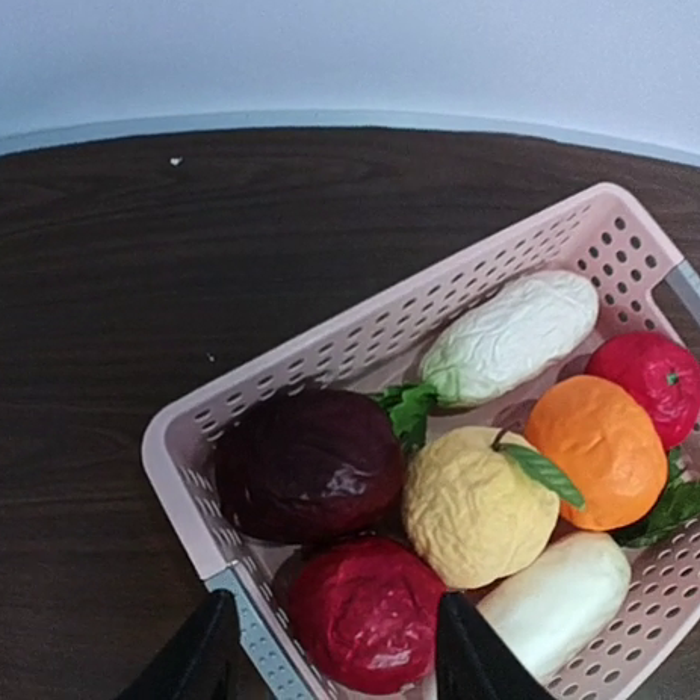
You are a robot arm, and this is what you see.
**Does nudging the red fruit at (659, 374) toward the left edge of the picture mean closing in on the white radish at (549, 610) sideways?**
yes

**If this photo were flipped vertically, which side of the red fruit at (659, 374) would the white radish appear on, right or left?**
left

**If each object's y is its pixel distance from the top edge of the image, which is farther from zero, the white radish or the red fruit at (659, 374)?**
the white radish

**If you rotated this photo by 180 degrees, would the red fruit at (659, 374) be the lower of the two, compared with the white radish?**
yes

